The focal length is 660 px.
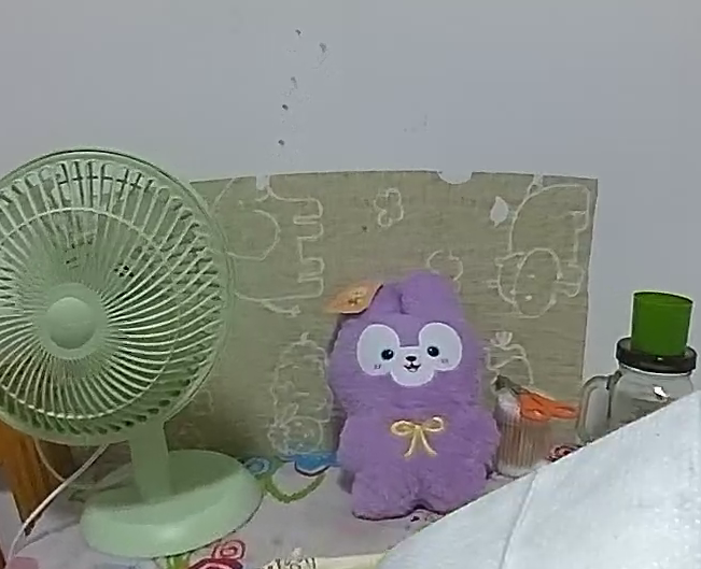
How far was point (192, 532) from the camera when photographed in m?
0.509

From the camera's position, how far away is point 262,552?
1.618 feet

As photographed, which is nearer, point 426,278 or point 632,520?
point 632,520

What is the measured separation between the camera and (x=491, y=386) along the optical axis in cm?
65.3

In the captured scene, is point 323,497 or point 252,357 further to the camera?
point 252,357

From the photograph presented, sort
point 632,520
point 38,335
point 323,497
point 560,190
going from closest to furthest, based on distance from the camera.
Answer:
point 632,520 < point 38,335 < point 323,497 < point 560,190

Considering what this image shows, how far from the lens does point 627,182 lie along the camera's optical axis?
0.620 meters

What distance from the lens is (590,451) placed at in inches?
3.56

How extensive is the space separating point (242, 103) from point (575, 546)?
59.9cm

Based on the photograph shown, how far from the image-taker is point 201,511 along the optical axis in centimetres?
52.8

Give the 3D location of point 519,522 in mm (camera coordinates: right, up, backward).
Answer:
(23, -33, -86)

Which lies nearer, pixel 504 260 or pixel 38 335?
pixel 38 335

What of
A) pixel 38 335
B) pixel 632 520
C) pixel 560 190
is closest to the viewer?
pixel 632 520

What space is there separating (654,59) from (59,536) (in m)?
0.719

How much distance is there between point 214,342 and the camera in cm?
46.9

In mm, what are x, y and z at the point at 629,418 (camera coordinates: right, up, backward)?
(239, -109, -526)

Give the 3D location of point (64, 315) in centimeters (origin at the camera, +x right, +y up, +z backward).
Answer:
(-18.8, -0.9, -41.1)

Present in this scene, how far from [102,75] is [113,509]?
0.413 m

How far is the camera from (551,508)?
0.275ft

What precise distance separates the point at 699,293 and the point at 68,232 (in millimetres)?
593

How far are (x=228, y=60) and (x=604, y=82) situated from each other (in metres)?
0.354

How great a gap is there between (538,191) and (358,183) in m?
0.172

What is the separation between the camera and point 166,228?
1.418 ft
